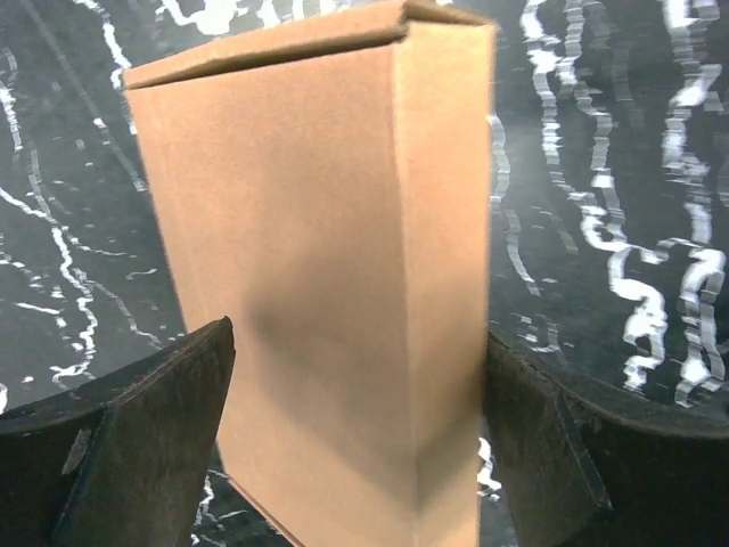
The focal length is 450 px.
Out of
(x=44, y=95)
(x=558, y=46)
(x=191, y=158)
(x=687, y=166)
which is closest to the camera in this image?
(x=191, y=158)

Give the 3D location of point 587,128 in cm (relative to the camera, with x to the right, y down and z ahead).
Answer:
(11.3, -7.2, 21.6)

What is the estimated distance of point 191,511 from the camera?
0.373 ft

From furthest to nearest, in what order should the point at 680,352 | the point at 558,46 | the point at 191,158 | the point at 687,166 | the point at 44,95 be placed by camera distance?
the point at 680,352 > the point at 687,166 > the point at 558,46 > the point at 44,95 > the point at 191,158

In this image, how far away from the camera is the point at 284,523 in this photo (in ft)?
0.629

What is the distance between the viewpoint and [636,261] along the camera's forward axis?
0.249 m

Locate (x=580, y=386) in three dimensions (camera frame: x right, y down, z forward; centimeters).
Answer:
(4.5, 2.2, 9.0)

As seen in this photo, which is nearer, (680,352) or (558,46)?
(558,46)

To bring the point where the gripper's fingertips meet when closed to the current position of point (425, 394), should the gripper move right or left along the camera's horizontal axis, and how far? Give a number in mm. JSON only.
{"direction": "right", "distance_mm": 19}

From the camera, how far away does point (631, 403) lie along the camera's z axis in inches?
3.20

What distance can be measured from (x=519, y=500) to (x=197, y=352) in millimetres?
88

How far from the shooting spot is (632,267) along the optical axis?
0.250m

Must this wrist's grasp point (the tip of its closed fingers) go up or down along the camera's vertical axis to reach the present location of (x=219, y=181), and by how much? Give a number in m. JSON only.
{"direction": "up", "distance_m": 0.048}

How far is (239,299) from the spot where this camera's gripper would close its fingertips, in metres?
0.040

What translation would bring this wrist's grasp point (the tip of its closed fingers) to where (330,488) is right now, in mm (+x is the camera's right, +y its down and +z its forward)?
(-7, 53, 2)

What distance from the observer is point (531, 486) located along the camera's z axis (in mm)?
98

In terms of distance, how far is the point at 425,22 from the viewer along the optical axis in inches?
3.20

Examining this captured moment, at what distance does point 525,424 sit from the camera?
10.1 cm

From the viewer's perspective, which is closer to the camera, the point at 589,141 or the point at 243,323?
the point at 243,323

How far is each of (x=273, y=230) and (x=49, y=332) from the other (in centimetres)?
16.3

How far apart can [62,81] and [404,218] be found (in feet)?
0.559

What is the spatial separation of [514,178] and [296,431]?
0.157 meters

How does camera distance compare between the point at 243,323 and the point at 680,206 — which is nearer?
the point at 243,323

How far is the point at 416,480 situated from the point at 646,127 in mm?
209

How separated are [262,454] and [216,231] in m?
0.096

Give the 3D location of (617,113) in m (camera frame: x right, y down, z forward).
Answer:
(0.128, -0.080, 0.216)

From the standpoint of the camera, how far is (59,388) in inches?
8.99
